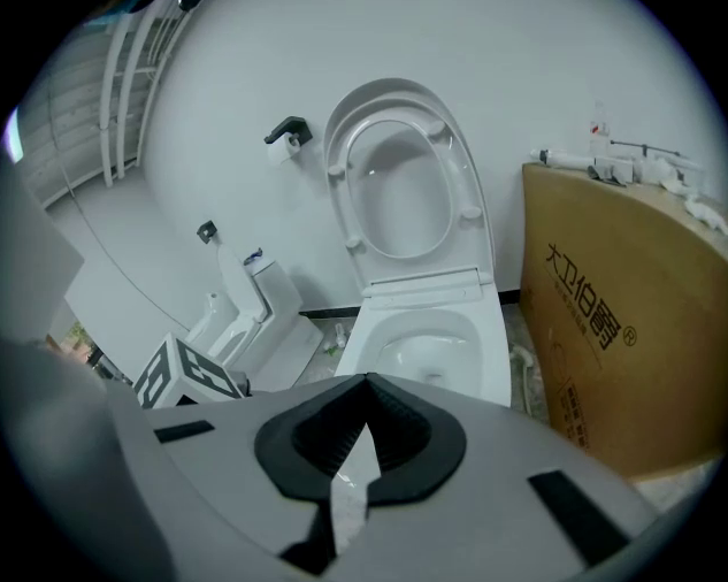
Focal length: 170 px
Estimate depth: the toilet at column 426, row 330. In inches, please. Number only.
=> 19.1
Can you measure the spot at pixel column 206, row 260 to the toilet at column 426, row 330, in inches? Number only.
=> 86.4
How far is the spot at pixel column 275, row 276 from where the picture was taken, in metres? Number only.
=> 0.890
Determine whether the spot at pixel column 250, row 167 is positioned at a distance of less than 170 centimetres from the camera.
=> yes
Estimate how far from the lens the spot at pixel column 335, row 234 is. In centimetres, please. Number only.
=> 85.5
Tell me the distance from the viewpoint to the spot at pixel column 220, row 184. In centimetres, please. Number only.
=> 86.5
